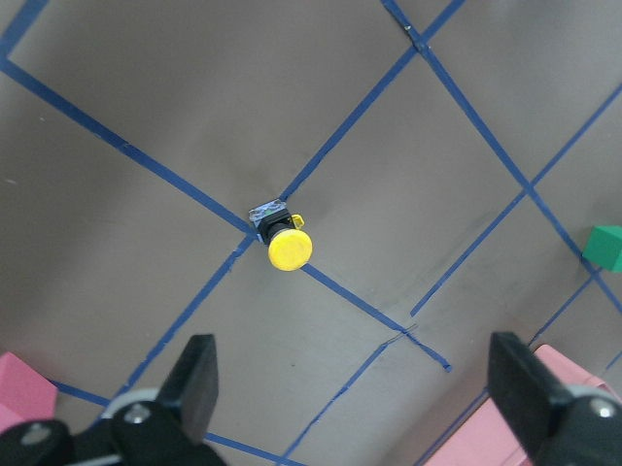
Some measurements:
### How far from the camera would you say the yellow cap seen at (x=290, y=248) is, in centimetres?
37.8 cm

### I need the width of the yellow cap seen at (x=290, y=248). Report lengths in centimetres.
3.7 cm

